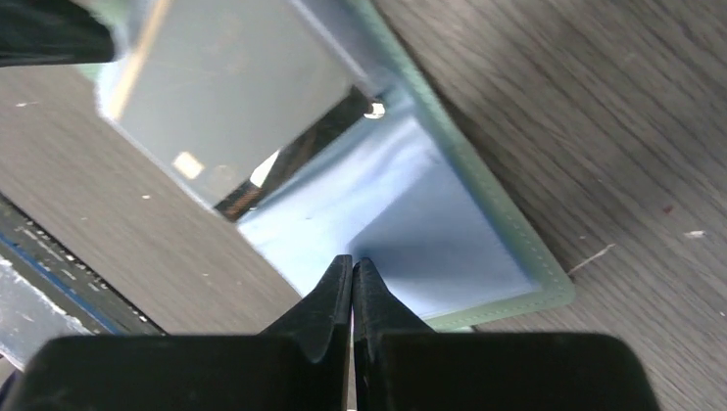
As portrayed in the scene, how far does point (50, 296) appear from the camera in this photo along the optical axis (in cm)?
35.8

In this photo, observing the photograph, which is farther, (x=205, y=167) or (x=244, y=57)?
(x=205, y=167)

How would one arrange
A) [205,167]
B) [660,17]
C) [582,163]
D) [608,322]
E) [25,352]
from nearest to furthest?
1. [660,17]
2. [582,163]
3. [608,322]
4. [205,167]
5. [25,352]

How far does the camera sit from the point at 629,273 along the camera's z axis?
0.374 feet

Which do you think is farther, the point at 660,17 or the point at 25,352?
the point at 25,352

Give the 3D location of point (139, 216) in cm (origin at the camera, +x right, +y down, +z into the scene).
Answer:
(-11.5, 0.6, 21.6)

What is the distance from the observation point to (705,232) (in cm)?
10.0

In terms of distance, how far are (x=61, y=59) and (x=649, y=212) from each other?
0.521 feet

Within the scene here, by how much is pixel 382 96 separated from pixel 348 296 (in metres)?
0.05

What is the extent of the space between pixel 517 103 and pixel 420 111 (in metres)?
0.02

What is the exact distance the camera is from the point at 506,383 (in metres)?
0.03

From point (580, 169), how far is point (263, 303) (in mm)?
159

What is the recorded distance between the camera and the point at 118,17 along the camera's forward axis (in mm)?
139

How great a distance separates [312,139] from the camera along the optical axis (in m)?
0.12

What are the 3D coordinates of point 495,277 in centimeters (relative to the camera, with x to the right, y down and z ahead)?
(4.1, 2.2, 13.0)

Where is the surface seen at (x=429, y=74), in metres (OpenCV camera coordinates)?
(0.017, -0.033, 0.108)

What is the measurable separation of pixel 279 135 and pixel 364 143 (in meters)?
0.03

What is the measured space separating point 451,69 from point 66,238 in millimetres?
288

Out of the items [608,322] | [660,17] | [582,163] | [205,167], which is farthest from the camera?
[205,167]

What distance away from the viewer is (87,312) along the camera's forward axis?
33.7 centimetres

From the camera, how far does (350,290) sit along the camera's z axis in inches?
4.42

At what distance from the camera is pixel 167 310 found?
27.2 centimetres

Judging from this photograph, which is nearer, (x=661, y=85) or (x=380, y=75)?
(x=661, y=85)
